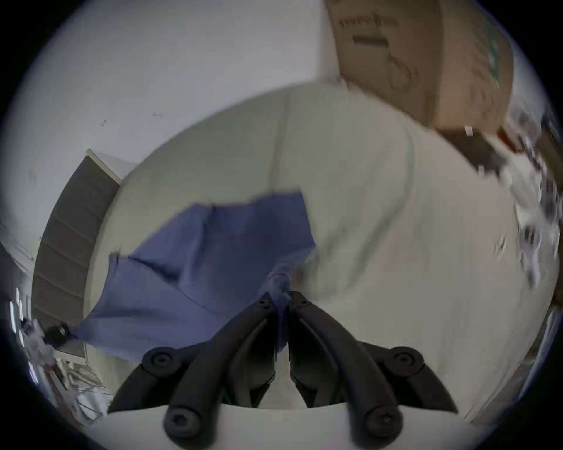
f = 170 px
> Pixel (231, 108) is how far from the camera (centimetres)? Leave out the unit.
59.5
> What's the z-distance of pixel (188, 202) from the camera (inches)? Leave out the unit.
12.7
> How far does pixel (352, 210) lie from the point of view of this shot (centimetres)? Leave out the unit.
20.7
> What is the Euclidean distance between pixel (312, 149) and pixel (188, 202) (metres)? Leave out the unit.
0.279
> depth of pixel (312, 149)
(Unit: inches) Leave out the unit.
11.5
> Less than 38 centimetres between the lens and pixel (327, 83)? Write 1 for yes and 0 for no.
0
